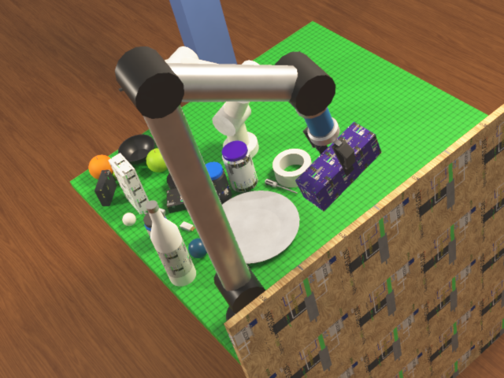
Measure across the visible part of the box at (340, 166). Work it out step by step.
Actual span ≈ 9.8 cm
Edges: (324, 150), (354, 180)
Span in the image = √((354 - 324)² + (180 - 150)²) = 42 px
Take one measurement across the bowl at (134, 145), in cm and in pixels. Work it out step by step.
Actual span ≈ 9.0 cm
Edges: (126, 138), (147, 156)
Span in the image = √((147 - 126)² + (156 - 138)²) = 28 px
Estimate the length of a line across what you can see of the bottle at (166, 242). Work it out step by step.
Actual span ≈ 7.2 cm
Edges: (155, 248), (180, 237)
Span in the image = √((180 - 155)² + (248 - 237)²) = 27 px
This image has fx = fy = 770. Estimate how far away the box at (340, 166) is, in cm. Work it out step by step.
Distance = focal length · actual span / span in the image = 770 · 9.8 / 42 = 179.7 cm
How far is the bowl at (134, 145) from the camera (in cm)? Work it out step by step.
Distance = focal length · actual span / span in the image = 770 · 9.0 / 28 = 247.5 cm
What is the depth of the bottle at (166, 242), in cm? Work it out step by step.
Distance = focal length · actual span / span in the image = 770 · 7.2 / 27 = 205.3 cm
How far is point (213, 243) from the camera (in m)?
1.727
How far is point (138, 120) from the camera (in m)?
4.162
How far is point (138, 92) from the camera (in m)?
1.366
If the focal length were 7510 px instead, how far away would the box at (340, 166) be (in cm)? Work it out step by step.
Distance = focal length · actual span / span in the image = 7510 · 9.8 / 42 = 1752.3 cm
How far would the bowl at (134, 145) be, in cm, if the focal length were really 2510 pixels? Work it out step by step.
Distance = focal length · actual span / span in the image = 2510 · 9.0 / 28 = 806.8 cm
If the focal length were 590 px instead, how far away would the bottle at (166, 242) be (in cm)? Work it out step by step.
Distance = focal length · actual span / span in the image = 590 · 7.2 / 27 = 157.3 cm
